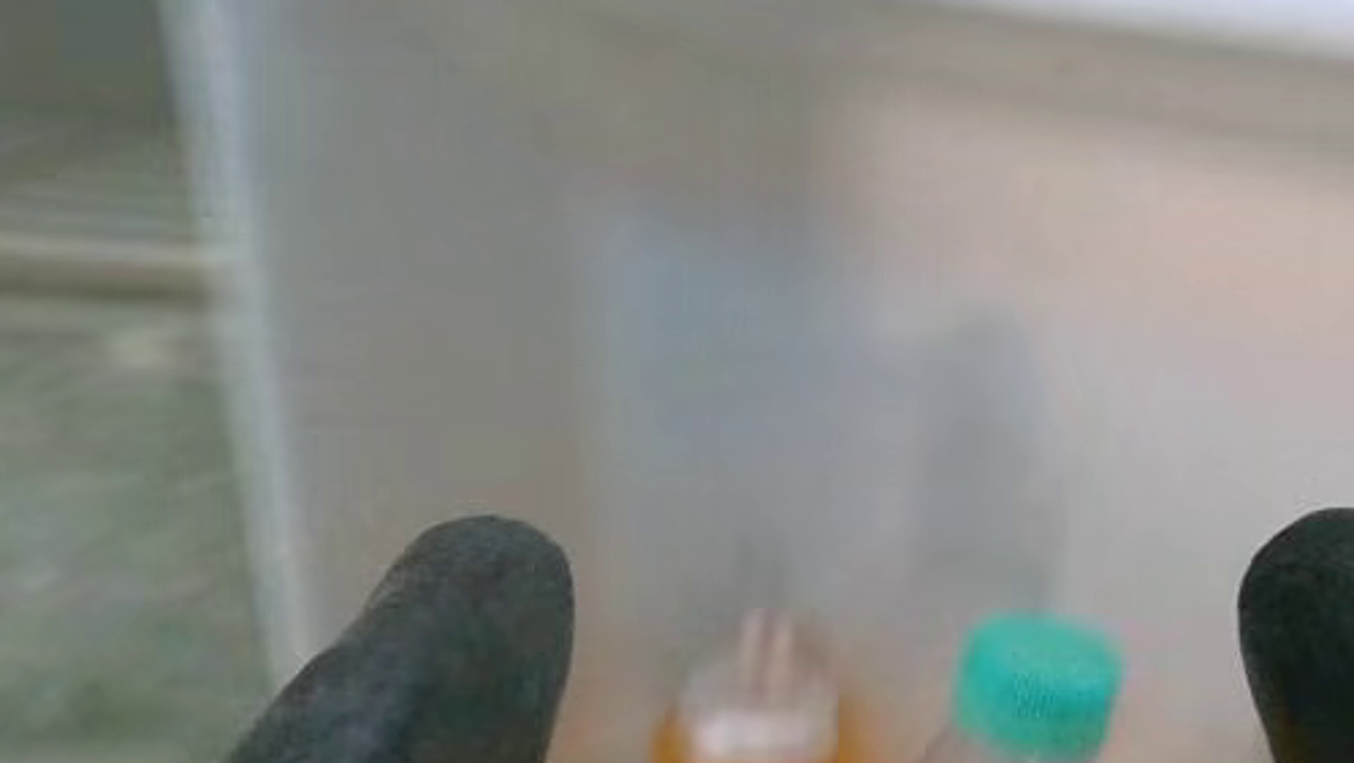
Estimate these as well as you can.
Could you tell me the width of the teal round cap?
Options: 27 millimeters | 13 millimeters | 6 millimeters
27 millimeters
How far is the teal round cap from me, looking through this camera?
Options: 189 millimeters | 312 millimeters
189 millimeters
